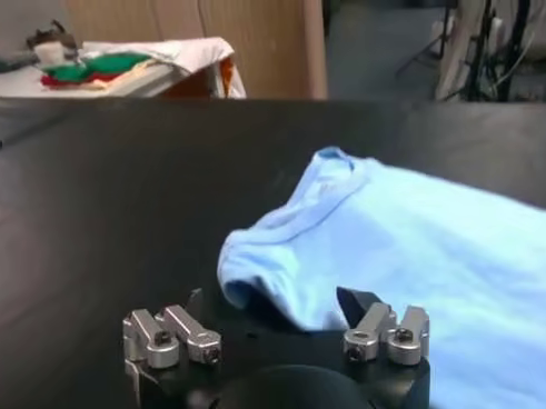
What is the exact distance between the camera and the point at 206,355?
0.478 ft

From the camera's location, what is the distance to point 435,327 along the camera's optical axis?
0.836 ft

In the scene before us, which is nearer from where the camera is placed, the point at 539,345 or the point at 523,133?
the point at 539,345

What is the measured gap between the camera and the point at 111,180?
0.479 m

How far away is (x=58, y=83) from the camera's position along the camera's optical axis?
929 millimetres

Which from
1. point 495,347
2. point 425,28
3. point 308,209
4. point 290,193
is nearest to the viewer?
point 495,347

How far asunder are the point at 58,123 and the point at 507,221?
0.762 m

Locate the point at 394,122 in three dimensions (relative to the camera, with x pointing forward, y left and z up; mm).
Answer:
(509, -165, 111)

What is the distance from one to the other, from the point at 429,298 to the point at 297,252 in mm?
101

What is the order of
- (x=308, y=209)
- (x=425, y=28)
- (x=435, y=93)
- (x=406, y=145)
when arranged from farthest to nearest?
1. (x=425, y=28)
2. (x=435, y=93)
3. (x=406, y=145)
4. (x=308, y=209)

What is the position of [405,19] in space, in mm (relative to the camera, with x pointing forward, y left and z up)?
(4865, -1718, 2409)

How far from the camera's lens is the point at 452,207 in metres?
0.304

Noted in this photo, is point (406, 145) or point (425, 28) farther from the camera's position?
point (425, 28)

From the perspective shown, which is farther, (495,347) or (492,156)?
(492,156)

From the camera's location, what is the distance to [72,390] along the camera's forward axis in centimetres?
23.9

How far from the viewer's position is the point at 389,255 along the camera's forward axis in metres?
0.276

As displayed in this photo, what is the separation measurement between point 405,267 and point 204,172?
0.280 metres

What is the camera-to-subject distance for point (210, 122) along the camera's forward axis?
59.7cm

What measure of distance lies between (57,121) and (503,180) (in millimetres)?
768

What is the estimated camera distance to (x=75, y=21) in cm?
212.4

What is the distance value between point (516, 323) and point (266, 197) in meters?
0.246

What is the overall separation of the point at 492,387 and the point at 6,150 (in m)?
0.765

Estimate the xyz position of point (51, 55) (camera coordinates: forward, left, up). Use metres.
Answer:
(1.018, 0.639, 0.431)
